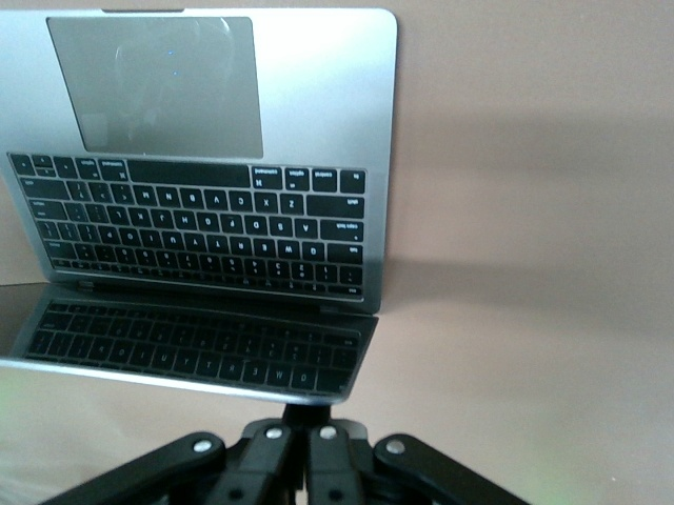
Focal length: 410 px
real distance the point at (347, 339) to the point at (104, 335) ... 13.5 centimeters.
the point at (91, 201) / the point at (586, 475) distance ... 49.8 centimeters.
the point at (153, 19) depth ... 24.3 centimeters.
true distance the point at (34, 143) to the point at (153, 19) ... 13.9 centimeters.
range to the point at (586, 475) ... 38.1 centimeters.
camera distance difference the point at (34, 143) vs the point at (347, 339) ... 5.9 centimeters.
